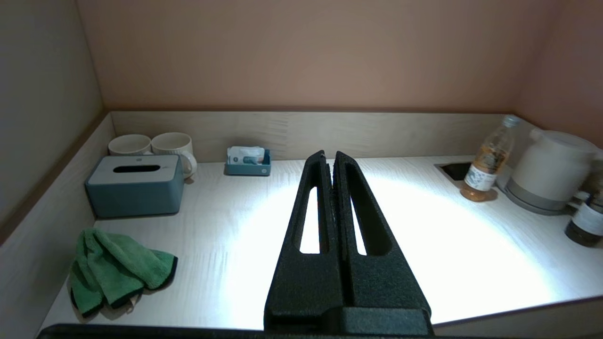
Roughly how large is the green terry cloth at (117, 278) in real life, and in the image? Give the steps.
Actual size ≈ 13.9 cm
Edges: (71, 268), (158, 288)
Apparent size = sqrt((158 - 71)^2 + (288 - 268)^2) = 89 px
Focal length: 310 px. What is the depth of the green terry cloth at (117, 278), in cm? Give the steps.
Depth = focal length * actual size / apparent size = 310 * 13.9 / 89 = 48.4 cm
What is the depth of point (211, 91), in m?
0.75
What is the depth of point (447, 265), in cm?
61.2
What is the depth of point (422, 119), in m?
0.91
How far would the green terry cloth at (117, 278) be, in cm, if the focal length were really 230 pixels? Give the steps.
Depth = focal length * actual size / apparent size = 230 * 13.9 / 89 = 35.9 cm
